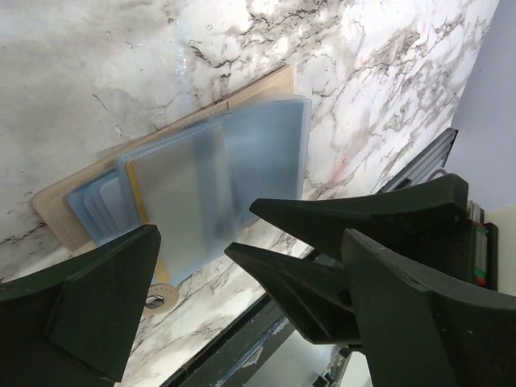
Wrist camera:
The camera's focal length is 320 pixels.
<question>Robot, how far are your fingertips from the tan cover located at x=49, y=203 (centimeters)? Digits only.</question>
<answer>8.5</answer>
